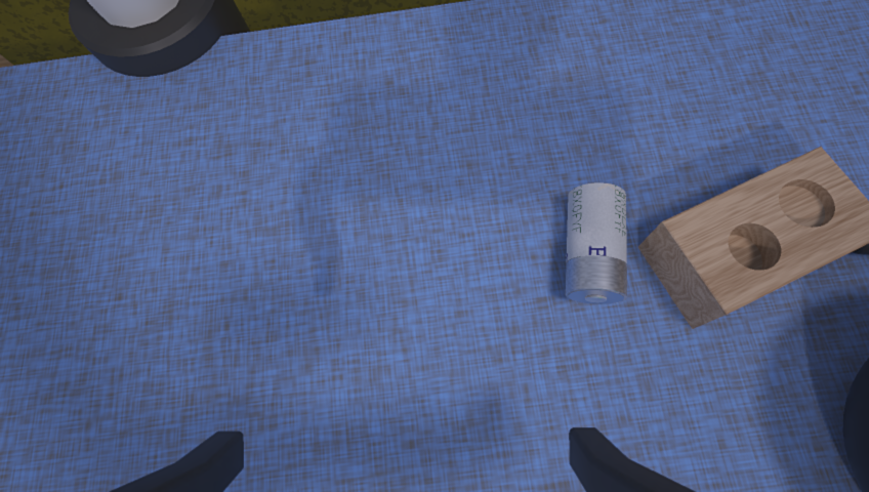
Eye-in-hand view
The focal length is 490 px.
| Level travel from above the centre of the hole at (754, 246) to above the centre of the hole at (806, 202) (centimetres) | 3.1 |
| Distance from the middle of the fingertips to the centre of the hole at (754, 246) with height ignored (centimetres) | 15.7 |
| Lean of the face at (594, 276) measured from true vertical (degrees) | 75 |
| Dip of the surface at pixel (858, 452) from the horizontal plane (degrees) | 73 |
